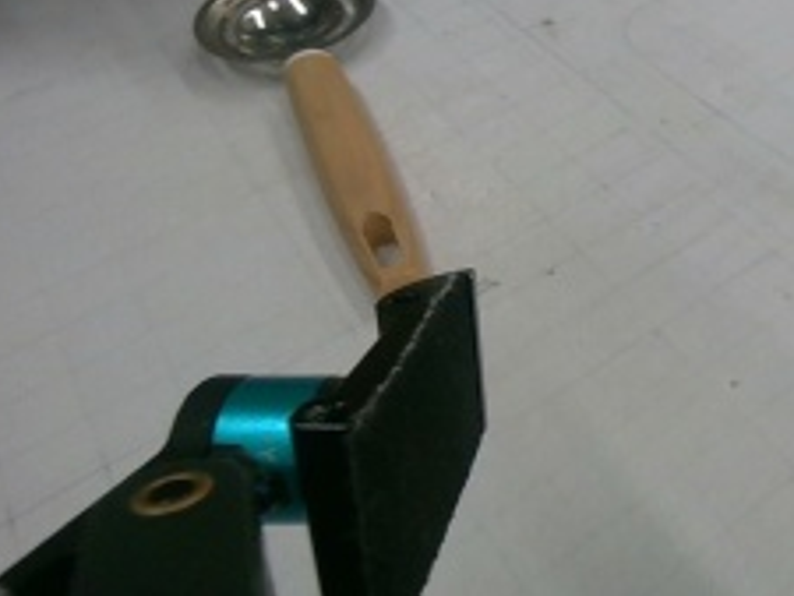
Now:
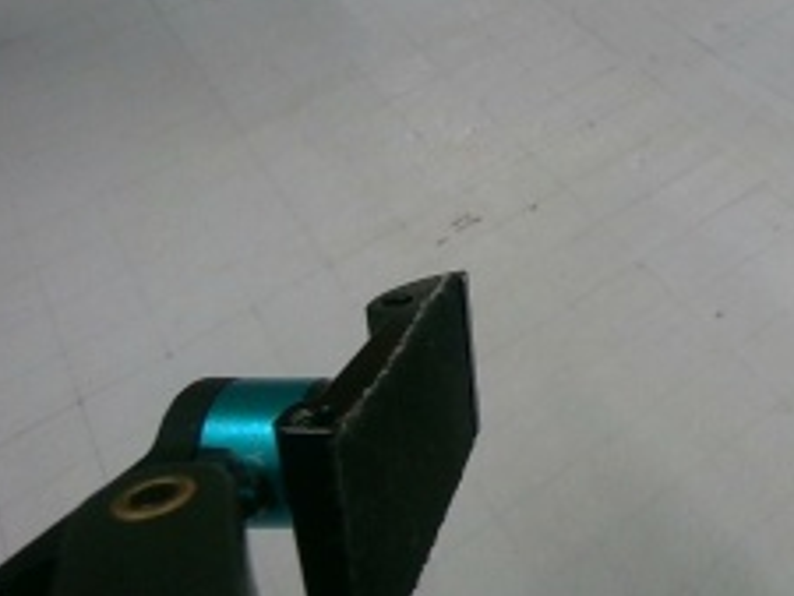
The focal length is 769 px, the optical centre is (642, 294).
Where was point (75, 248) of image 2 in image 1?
[97, 307]
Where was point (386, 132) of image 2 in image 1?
[403, 191]
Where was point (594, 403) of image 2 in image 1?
[615, 472]
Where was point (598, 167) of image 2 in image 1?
[612, 231]
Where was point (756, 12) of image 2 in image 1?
[764, 74]
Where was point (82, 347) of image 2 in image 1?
[106, 409]
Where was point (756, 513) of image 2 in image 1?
[775, 585]
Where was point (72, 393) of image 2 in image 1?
[96, 457]
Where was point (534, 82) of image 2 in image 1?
[548, 143]
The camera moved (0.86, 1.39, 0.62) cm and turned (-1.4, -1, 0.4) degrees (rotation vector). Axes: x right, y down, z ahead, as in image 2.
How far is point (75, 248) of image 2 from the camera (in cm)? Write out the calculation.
Match in image 1: (97, 307)
Lens distortion: small
With the camera's turn undone = (97, 307) rotated by (1.4, 1, -0.4) degrees = (117, 292)
Disparity in y = 292 - 248 = 44 px
Pixels from centre = 292 - 294 = -2 px
Depth = (focal length * move down - pixels from centre * move ahead) / disparity = (769 * 1.39 - (-2) * 0.62) / 44 = (1068.91 - (-1.24)) / 44 = 1070.15 / 44 = 24.3 cm
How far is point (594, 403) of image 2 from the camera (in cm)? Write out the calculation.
Match in image 1: (615, 472)
Lens distortion: small
With the camera's turn undone = (615, 472) rotated by (1.4, 1, -0.4) degrees = (630, 452)
Disparity in y = 452 - 403 = 49 px
Pixels from centre = 452 - 294 = 158 px
Depth = (focal length * move down - pixels from centre * move ahead) / disparity = (769 * 1.39 - 158 * 0.62) / 49 = (1068.91 - 97.96) / 49 = 970.95 / 49 = 19.8 cm
